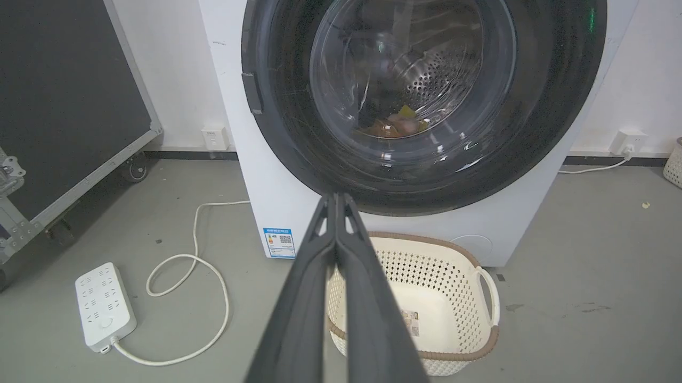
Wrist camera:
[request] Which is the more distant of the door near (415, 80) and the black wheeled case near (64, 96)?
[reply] black wheeled case
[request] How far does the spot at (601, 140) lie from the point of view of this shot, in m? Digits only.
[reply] 0.995
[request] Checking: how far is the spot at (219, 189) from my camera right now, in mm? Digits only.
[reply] 1012
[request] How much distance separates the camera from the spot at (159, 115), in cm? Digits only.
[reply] 109.7
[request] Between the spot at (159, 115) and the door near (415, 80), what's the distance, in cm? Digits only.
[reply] 112.6
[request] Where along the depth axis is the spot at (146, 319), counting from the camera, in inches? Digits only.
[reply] 23.6
